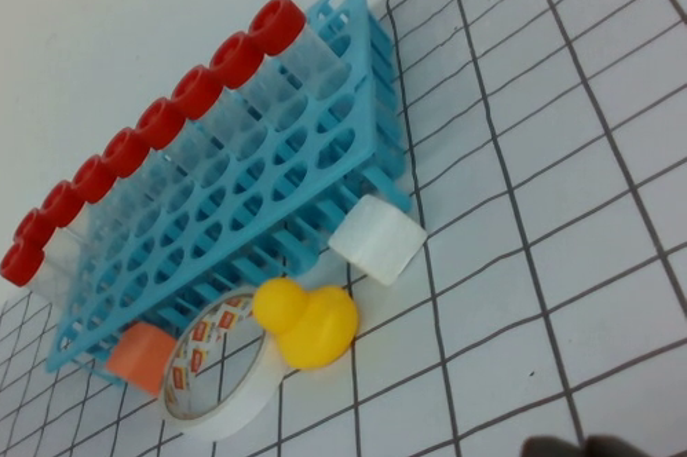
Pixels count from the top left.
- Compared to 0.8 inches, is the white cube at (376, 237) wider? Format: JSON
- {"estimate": true}
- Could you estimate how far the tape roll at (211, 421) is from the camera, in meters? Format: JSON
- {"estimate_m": 0.41}
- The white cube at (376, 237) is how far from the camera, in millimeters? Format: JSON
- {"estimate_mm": 388}
